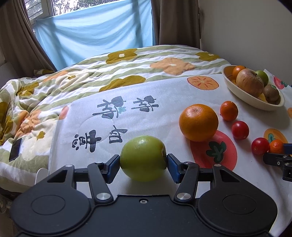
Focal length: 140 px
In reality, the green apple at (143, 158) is 4.7 centimetres wide.
